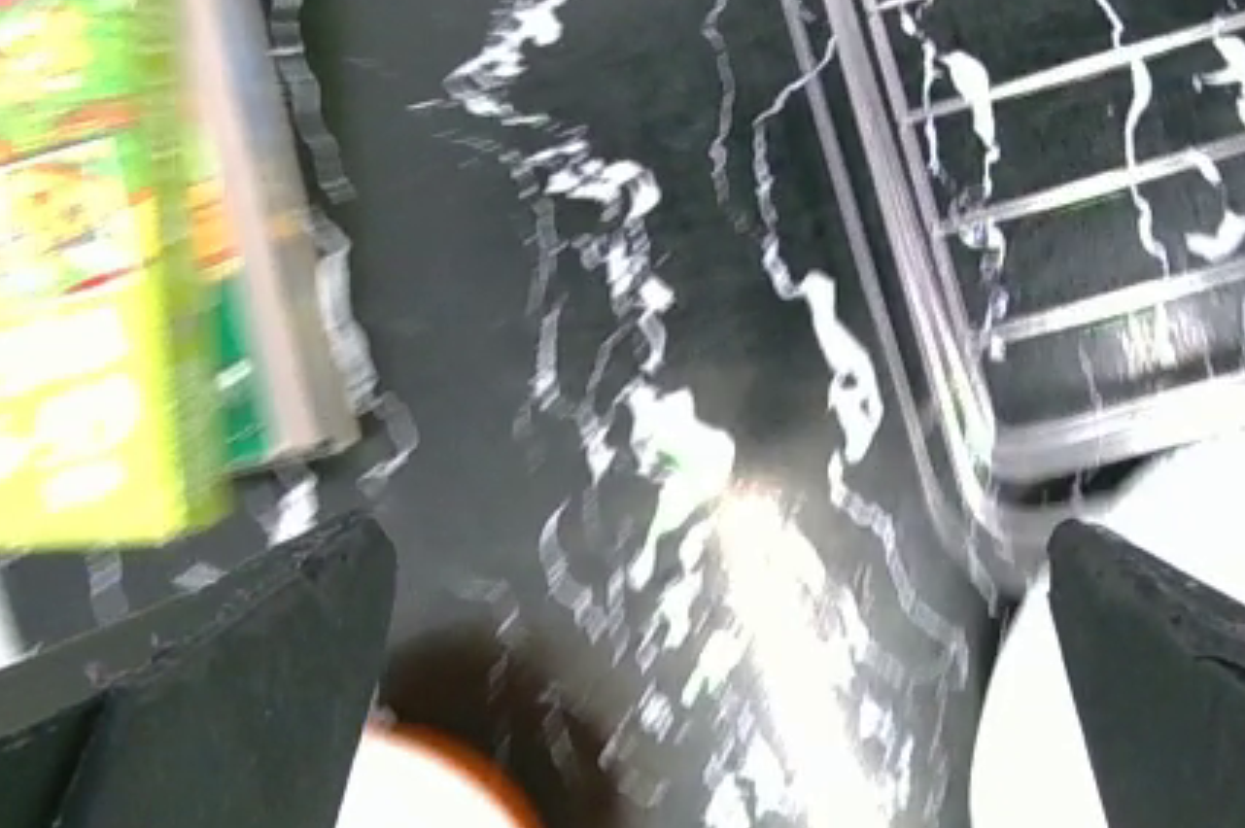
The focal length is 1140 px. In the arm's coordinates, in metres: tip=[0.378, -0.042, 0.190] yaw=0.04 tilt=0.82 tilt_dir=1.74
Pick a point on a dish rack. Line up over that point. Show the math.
Dish rack: at (1243, 16)
Going straight down, the gripper lands at: (821, 416)
Gap right in the image ~ 0.113 m
Gap up in the image ~ 0.111 m
Image right, in the arm's axes = (cos(yaw), sin(yaw)) = (cos(0.04), sin(0.04)) = (0.999, 0.040)
Image up, in the arm's axes = (-sin(yaw), cos(yaw)) = (-0.040, 0.999)
Move = gap right * image right + gap up * image up = 0.113 * (0.999, 0.040) + 0.111 * (-0.040, 0.999) = (0.108, 0.115) m
Target = tip + move = (0.378, -0.042) + (0.108, 0.115) = (0.486, 0.073) m
Length of the move = sqrt(0.108**2 + 0.115**2) = 0.158 m
Lined up already (within 0.02 m)? 0.158 >= 0.02, so no
